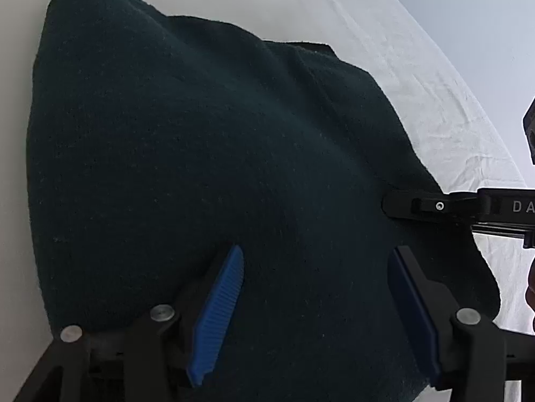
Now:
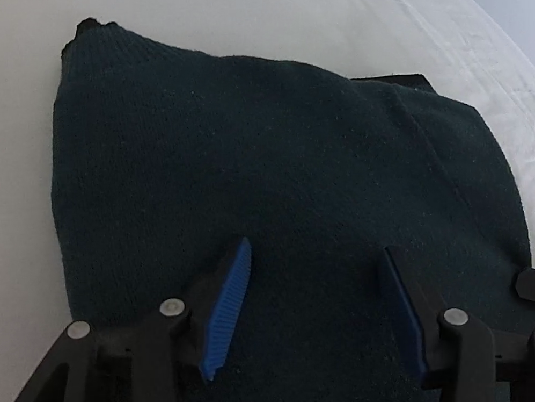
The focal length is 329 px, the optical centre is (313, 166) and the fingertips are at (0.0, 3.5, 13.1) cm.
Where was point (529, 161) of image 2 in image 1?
[432, 136]
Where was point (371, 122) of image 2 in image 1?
[275, 70]
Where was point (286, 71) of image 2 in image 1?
[214, 28]
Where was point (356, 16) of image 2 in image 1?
[286, 5]
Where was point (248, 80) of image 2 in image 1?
[185, 33]
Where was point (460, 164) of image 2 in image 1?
[349, 107]
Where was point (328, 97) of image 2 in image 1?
[245, 49]
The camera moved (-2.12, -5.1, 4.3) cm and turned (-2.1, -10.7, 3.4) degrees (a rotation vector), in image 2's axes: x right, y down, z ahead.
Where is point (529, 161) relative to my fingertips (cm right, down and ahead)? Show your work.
Match in image 1: (432, 136)
Lens distortion: large, but it mostly cancels out here
Without the rotation = (432, 136) rotated by (2.1, 10.7, -3.4) degrees = (506, 111)
Shift in y = 111 - 161 = -50 px
Pixels from centre = 111 - 166 = -55 px
Depth = (focal length × move down - pixels from centre × move ahead) / shift = (329 × (-5.1) - (-55) × 4.3) / (-50) = (-1677.9 - (-236.5)) / (-50) = -1441.4 / (-50) = 28.8 cm
Right of the camera ≈ 22.3 cm
Down from the camera ≈ -0.5 cm
From the fingertips = (right, down, depth) - fingertips = (22.3, -0.5, 28.8) - (0.0, 3.5, 13.1) = (22.3, -4.0, 15.7) cm
Would closing now pinch that exact spot? no
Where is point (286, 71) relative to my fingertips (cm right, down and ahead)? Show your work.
Match in image 1: (214, 28)
Lens distortion: too large to triangulate
Depth ≈ 15.7 cm
Right of the camera = (x - centre x) × depth / focal length = (286 - 313) × 15.7 / 329 = -1.3 cm
Down from the camera = (y - centre y) × depth / focal length = (71 - 166) × 15.7 / 329 = -4.5 cm
From the fingertips = (right, down, depth) - fingertips = (-1.3, -4.5, 15.7) - (0.0, 3.5, 13.1) = (-1.3, -8.0, 2.6) cm
Would closing now pinch that exact spot? no
